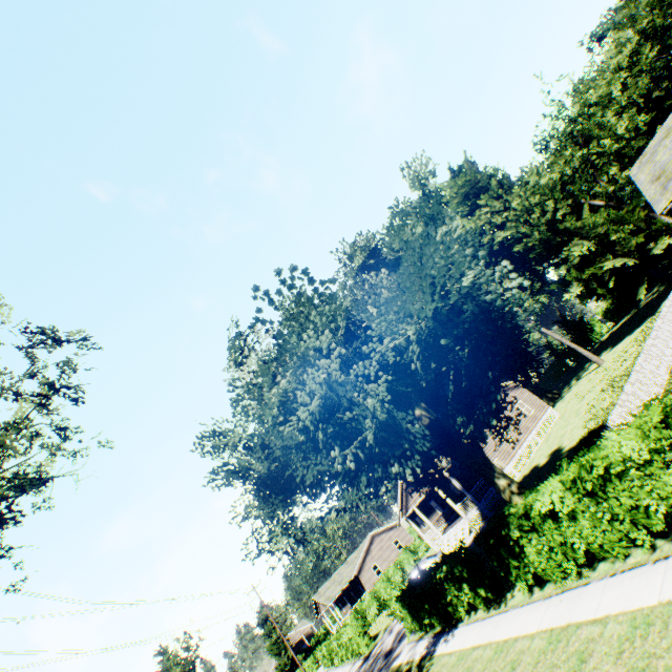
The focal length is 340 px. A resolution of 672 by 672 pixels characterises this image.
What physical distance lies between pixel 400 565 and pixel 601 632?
40.0 m

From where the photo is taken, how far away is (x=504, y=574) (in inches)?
559

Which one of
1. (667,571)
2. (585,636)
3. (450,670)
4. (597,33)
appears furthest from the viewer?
(597,33)

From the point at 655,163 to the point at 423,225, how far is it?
1510 inches

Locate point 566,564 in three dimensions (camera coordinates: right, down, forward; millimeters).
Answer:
(6420, 6361, 9359)

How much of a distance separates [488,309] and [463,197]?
3655 cm

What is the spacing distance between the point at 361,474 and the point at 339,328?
184 inches

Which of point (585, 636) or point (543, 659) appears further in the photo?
point (543, 659)

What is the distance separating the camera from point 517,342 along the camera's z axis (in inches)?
355

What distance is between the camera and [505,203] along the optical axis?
37094mm

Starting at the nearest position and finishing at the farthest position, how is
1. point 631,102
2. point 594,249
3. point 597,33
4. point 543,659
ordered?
point 543,659, point 594,249, point 631,102, point 597,33

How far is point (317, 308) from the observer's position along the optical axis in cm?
1184

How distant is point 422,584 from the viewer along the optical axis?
616 inches

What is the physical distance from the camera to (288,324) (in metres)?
11.1

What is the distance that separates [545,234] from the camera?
34.2 m

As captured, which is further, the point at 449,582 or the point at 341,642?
the point at 341,642

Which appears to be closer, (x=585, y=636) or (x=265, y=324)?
(x=585, y=636)

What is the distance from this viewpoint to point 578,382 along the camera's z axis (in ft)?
131

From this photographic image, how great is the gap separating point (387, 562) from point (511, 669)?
4808 centimetres

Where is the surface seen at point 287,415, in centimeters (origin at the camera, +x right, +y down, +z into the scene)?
(-150, 244, 1034)

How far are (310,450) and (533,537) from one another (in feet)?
23.4

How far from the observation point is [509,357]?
10.5 m

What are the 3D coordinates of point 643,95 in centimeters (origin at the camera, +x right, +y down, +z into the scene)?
(3385, -2656, 3703)
